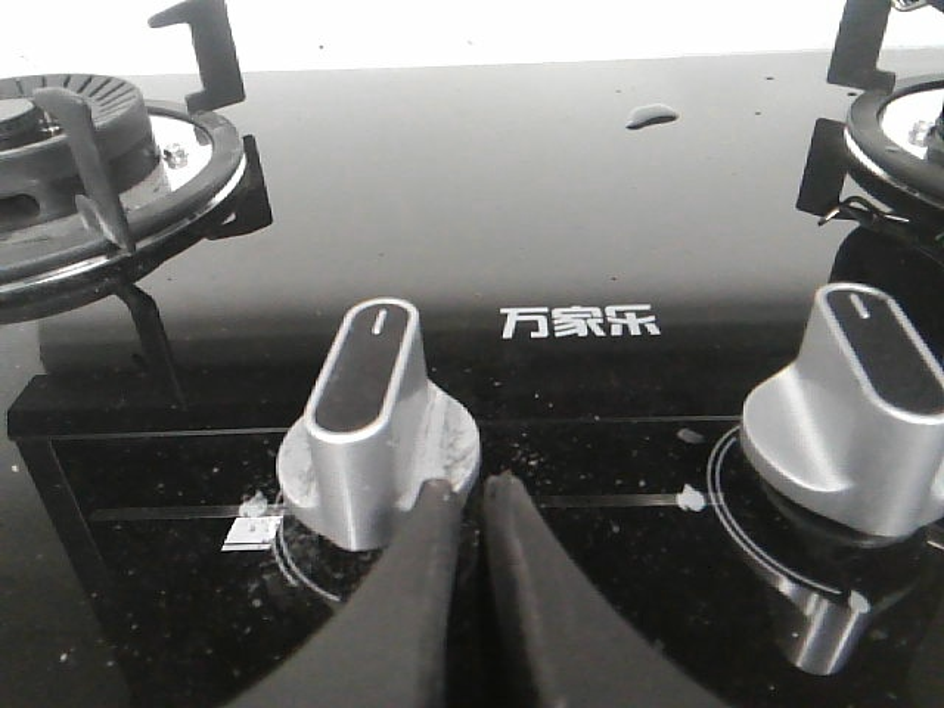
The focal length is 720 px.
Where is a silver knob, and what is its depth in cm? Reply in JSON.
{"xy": [378, 431], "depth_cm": 13.7}
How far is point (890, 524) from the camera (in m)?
0.147
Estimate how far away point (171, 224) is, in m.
0.291
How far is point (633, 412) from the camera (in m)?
0.195
